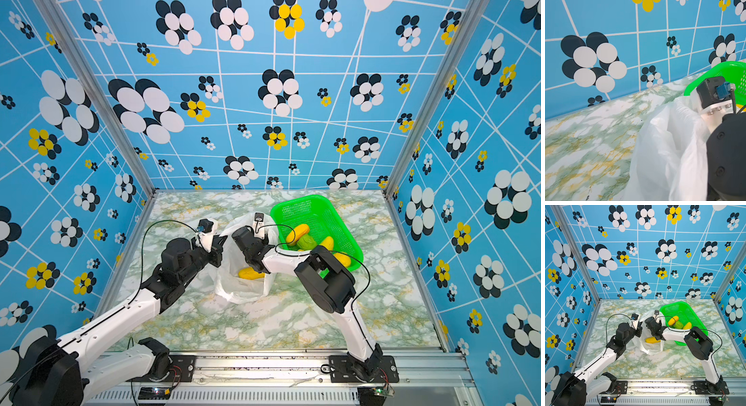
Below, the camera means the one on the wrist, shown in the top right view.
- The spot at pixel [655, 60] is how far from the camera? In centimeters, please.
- 55.5cm.
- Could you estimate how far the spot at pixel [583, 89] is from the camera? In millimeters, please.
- 527mm.
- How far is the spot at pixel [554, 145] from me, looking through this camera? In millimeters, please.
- 427mm.
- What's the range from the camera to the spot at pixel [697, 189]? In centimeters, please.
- 7.1cm.
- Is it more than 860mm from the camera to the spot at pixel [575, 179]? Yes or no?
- No.
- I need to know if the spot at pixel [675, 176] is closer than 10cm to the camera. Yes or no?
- Yes.
